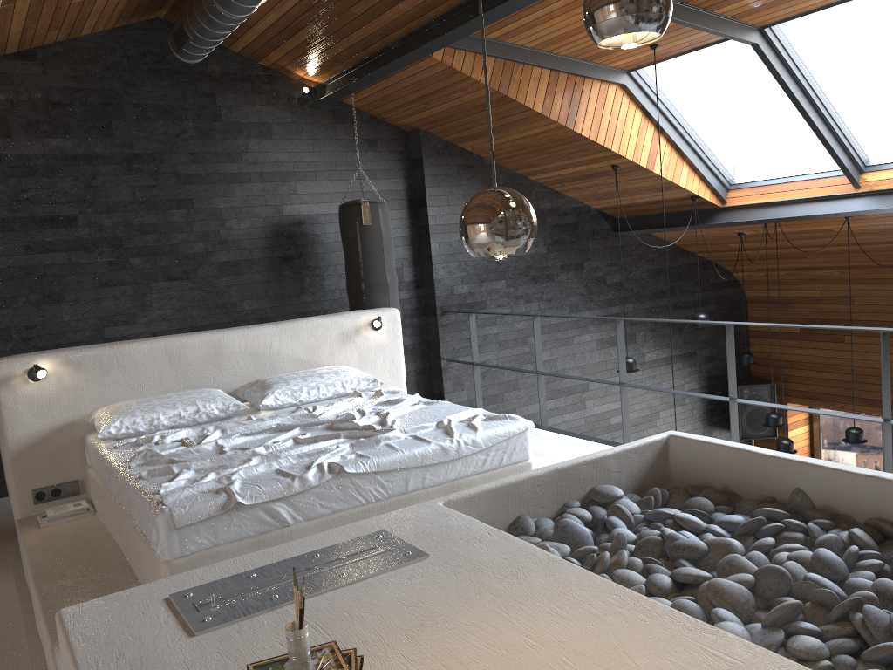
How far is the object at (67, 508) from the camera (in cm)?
431.2
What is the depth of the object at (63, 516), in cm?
430.4
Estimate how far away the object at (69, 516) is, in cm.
430.9
